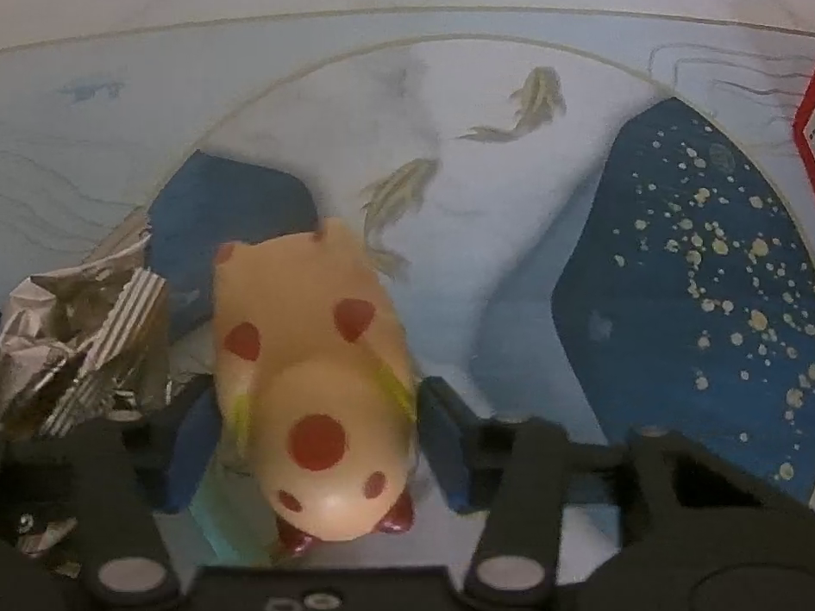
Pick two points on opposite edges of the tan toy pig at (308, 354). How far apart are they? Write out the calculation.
True size ≈ 6.7 cm
Edge pixels: (284, 237), (347, 539)
Apparent size = √((347 − 284)² + (539 − 237)²) = 309 px
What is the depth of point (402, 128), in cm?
23.8
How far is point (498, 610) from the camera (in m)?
0.053
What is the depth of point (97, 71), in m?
0.289
